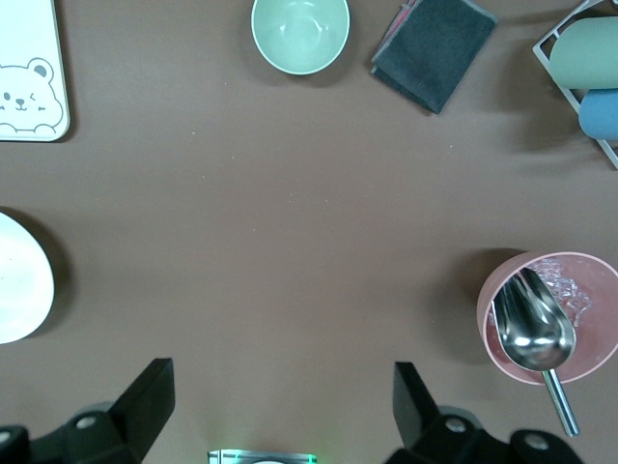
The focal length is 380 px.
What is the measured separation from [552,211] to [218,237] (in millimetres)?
510

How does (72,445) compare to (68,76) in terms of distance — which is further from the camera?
(68,76)

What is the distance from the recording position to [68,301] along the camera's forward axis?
0.60 m

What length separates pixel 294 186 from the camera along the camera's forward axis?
0.56m

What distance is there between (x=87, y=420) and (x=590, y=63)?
572mm

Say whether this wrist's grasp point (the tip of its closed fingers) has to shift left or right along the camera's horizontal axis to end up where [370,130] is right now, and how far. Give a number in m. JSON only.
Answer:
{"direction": "right", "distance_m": 0.095}

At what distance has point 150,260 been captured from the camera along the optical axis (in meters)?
0.58

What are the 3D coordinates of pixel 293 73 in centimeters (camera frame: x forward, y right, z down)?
(51.8, -2.6, -22.2)

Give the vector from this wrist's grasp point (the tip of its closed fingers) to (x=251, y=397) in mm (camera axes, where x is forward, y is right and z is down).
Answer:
(479, -93, 224)

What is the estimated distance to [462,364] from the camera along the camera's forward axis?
0.62 metres

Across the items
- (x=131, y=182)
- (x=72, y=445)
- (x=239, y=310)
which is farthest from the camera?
(x=239, y=310)

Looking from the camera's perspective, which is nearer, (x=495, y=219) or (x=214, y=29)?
(x=214, y=29)

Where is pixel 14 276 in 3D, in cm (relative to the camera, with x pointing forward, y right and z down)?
(58.7, -47.0, 6.9)

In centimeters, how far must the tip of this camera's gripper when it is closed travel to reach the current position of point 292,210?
41.2

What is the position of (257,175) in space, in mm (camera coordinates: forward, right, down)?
(552, -80, -86)

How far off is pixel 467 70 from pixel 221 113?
1.149 ft

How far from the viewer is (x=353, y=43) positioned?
50.9 centimetres

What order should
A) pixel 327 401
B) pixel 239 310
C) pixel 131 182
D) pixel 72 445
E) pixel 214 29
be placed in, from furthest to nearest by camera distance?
1. pixel 327 401
2. pixel 239 310
3. pixel 131 182
4. pixel 214 29
5. pixel 72 445

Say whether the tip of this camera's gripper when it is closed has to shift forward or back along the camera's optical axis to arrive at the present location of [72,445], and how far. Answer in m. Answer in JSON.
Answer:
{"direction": "back", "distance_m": 0.068}

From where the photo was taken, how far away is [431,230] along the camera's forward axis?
1.872 ft

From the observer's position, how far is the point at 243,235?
1.884ft

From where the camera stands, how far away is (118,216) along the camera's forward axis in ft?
1.86

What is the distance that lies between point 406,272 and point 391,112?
242 millimetres

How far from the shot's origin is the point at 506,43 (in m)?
0.51

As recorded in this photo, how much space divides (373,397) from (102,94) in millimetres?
637

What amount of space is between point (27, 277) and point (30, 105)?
263 millimetres
